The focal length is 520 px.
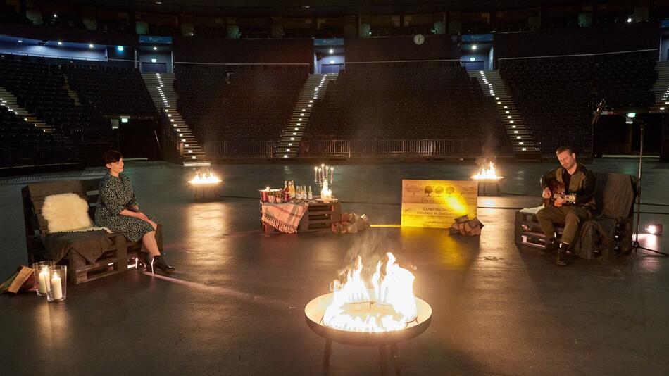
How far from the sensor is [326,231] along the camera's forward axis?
29.1 ft

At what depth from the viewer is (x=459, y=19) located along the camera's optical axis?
40.9 meters

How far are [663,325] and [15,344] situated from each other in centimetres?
551

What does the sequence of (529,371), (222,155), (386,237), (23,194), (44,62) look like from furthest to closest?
(44,62) → (222,155) → (386,237) → (23,194) → (529,371)

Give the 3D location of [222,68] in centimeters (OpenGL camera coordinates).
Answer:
(-868, 922, -3991)

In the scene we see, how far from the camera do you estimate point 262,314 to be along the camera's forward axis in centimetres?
487

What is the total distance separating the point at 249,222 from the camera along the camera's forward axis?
388 inches

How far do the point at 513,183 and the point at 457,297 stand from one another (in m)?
12.2

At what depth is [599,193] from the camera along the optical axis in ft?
23.7

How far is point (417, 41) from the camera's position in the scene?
39969 millimetres

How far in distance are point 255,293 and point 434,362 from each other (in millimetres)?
2298

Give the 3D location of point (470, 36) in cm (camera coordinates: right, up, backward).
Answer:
(1062, 1177, -4025)

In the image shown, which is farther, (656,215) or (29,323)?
(656,215)

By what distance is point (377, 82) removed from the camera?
35.5 m

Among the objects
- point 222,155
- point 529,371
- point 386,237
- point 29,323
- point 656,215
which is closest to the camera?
point 529,371

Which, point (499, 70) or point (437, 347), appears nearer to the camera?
point (437, 347)

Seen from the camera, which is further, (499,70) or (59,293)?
(499,70)

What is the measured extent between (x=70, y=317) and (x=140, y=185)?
12.6 m

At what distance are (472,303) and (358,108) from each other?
2742cm

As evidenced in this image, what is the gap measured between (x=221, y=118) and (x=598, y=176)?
26.9 meters

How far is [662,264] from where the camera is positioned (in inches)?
258

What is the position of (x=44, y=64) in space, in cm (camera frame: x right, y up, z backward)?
(-1827, 779, -3256)

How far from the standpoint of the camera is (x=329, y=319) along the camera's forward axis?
3441 mm
